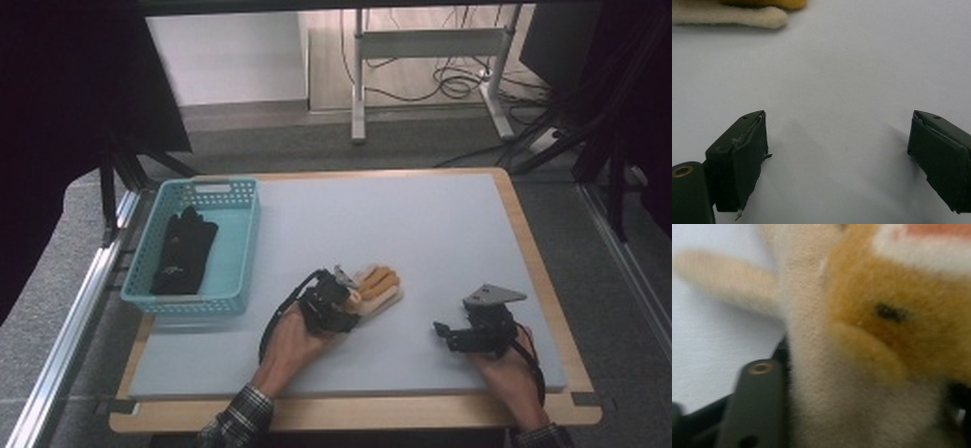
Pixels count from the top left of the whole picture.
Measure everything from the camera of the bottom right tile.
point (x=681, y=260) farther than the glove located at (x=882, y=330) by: 5 cm.
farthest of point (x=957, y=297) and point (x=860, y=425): Point (x=860, y=425).
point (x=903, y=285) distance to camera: 6 cm.
